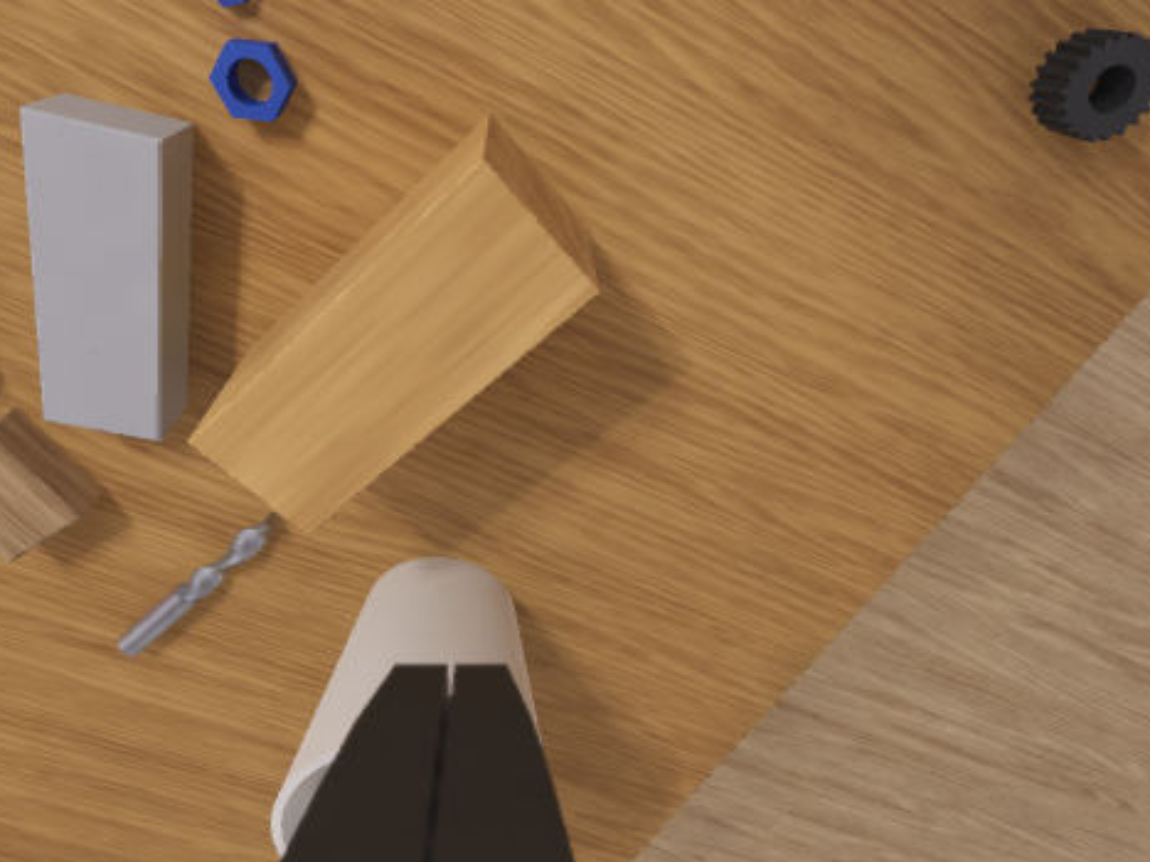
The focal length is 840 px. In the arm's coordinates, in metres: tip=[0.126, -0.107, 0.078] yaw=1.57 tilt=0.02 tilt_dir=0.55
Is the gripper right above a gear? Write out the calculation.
Gear: pixel (1109, 92)
Spot straight below the gripper: (482, 356)
Offset right in the image ≈ 0.179 m
Offset up in the image ≈ 0.056 m
Image right, in the arm's axes = (cos(yaw), sin(yaw)) = (cos(1.57), sin(1.57)) = (0.001, 1.000)
Image up, in the arm's axes = (-sin(yaw), cos(yaw)) = (-1.000, 0.001)
Move = offset right × image right + offset up × image up = 0.179 × (0.001, 1.000) + 0.056 × (-1.000, 0.001) = (-0.056, 0.179) m
Target = tip + move = (0.126, -0.107) + (-0.056, 0.179) = (0.070, 0.072) m
Distance to move = √((-0.056)² + 0.179²) = 0.188 m
Lined up (within 0.02 m)? 0.188 ≥ 0.02, so no
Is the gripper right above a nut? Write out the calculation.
Nut: pixel (237, 94)
Spot straight below the gripper: (482, 356)
Offset right in the image ≈ -0.070 m
Offset up in the image ≈ 0.055 m
Image right, in the arm's axes = (cos(yaw), sin(yaw)) = (cos(1.57), sin(1.57)) = (0.001, 1.000)
Image up, in the arm's axes = (-sin(yaw), cos(yaw)) = (-1.000, 0.001)
Move = offset right × image right + offset up × image up = -0.070 × (0.001, 1.000) + 0.055 × (-1.000, 0.001) = (-0.055, -0.070) m
Target = tip + move = (0.126, -0.107) + (-0.055, -0.070) = (0.071, -0.177) m
Distance to move = √((-0.055)² + (-0.070)²) = 0.089 m
Lined up (within 0.02 m)? 0.089 ≥ 0.02, so no
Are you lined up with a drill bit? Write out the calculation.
Drill bit: pixel (195, 587)
Spot straight below the gripper: (482, 356)
Offset right in the image ≈ -0.117 m
Offset up in the image ≈ -0.122 m
Image right, in the arm's axes = (cos(yaw), sin(yaw)) = (cos(1.57), sin(1.57)) = (0.001, 1.000)
Image up, in the arm's axes = (-sin(yaw), cos(yaw)) = (-1.000, 0.001)
Move = offset right × image right + offset up × image up = -0.117 × (0.001, 1.000) + (-0.122) × (-1.000, 0.001) = (0.122, -0.117) m
Target = tip + move = (0.126, -0.107) + (0.122, -0.117) = (0.248, -0.224) m
Distance to move = √(0.122² + (-0.117)²) = 0.169 m
Lined up (within 0.02 m)? 0.169 ≥ 0.02, so no
